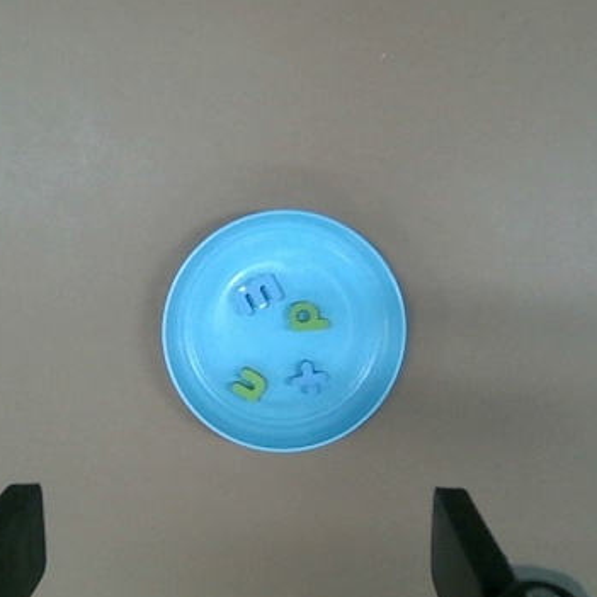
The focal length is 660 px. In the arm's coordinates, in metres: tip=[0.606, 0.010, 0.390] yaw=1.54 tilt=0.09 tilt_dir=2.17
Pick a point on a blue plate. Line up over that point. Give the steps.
Blue plate: at (283, 335)
Going straight down, the gripper lands at: (234, 333)
Offset right in the image ≈ 0.041 m
Offset up in the image ≈ -0.003 m
Image right, in the arm's axes = (cos(yaw), sin(yaw)) = (cos(1.54), sin(1.54)) = (0.031, 1.000)
Image up, in the arm's axes = (-sin(yaw), cos(yaw)) = (-1.000, 0.031)
Move = offset right * image right + offset up * image up = 0.041 * (0.031, 1.000) + (-0.003) * (-1.000, 0.031) = (0.004, 0.041) m
Goal = tip + move = (0.606, 0.010) + (0.004, 0.041) = (0.610, 0.051) m
Length of the move = sqrt(0.004^2 + 0.041^2) = 0.041 m
Lined up to begin with (within 0.02 m)? 0.041 >= 0.02, so no
